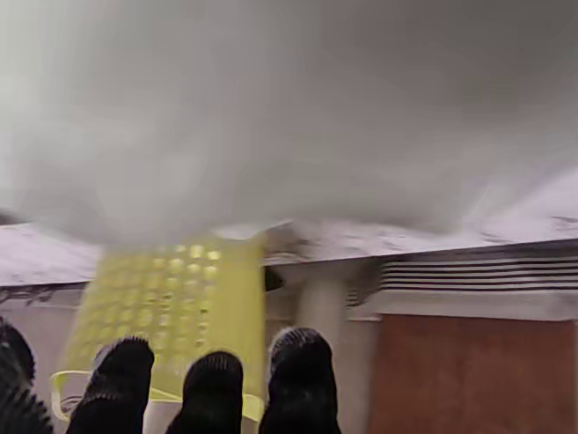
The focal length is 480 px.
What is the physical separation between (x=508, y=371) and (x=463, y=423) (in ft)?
0.199

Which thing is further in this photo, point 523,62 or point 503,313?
point 503,313

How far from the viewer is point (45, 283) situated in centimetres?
79.7

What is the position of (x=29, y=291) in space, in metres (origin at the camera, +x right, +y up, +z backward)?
(-0.484, -0.137, -0.817)

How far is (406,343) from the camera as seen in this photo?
1.696 ft

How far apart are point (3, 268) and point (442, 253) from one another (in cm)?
67.7

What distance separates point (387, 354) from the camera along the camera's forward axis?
1.705ft

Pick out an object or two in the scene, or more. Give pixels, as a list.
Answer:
- white pillow [189,68]

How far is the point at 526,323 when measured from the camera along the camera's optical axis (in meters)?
0.481

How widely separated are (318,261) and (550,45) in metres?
0.352

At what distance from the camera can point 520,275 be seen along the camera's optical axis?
1.599 ft

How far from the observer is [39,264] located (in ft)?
2.281

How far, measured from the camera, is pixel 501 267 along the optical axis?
0.495 metres

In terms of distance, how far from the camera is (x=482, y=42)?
0.869 feet

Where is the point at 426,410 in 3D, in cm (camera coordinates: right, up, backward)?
(12.7, -18.4, -48.1)

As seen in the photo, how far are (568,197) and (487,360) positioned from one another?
0.167 m
